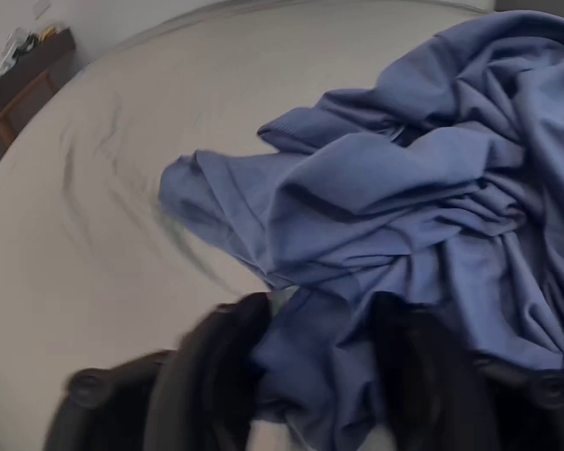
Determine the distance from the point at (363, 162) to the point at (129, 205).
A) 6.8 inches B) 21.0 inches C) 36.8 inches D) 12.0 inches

A) 6.8 inches

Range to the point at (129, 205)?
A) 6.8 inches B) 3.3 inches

A) 6.8 inches

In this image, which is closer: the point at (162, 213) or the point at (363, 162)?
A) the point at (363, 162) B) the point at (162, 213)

A) the point at (363, 162)

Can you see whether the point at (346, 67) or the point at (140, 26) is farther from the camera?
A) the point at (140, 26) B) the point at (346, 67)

A) the point at (140, 26)

